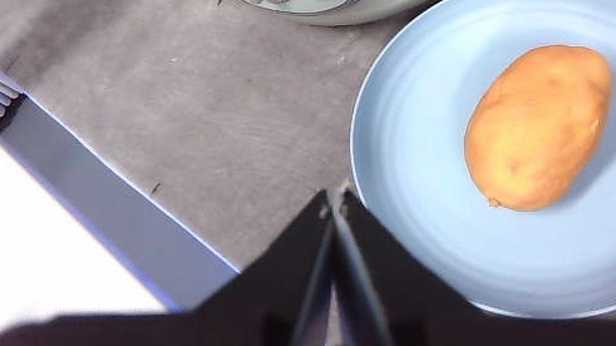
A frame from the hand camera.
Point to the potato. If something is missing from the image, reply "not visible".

(540, 124)

